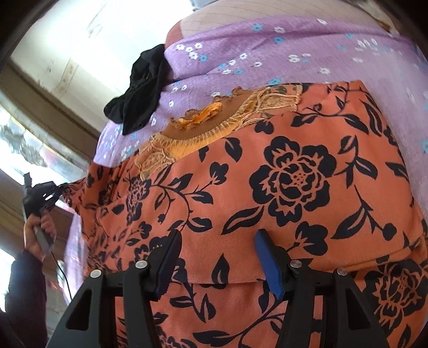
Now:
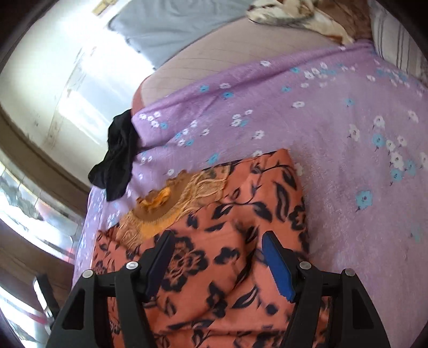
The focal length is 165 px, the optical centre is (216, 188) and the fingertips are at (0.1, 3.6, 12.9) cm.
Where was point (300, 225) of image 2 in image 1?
[394, 142]
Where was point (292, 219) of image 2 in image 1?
[387, 136]
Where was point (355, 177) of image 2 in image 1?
[417, 127]
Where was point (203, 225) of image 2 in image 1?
[279, 131]
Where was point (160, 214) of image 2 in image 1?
[206, 128]
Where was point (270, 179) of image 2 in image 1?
[357, 98]
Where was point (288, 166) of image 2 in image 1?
[369, 94]
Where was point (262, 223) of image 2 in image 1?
[358, 134]
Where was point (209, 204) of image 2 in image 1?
[284, 113]
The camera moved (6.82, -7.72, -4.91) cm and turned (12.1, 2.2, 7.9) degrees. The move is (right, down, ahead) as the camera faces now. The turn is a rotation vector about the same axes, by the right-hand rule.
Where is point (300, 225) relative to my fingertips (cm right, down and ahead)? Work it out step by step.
Match in image 1: (394, 142)
Lens distortion: too large to triangulate
Depth by eye ~ 13.5 cm
Right of the camera ~ 7.7 cm
Down from the camera ~ 3.4 cm
Offset = (right, down, depth) - fingertips = (7.7, 3.4, 13.5) - (0.1, 3.6, 12.9) = (7.6, -0.2, 0.6) cm
Between the fingers? no
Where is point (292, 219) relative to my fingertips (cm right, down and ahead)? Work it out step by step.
Match in image 1: (387, 136)
Lens distortion: too large to triangulate
Depth by eye ~ 14.2 cm
Right of the camera ~ 7.2 cm
Down from the camera ~ 3.0 cm
Offset = (right, down, depth) - fingertips = (7.2, 3.0, 14.2) - (0.1, 3.6, 12.9) = (7.1, -0.6, 1.3) cm
Between the fingers? no
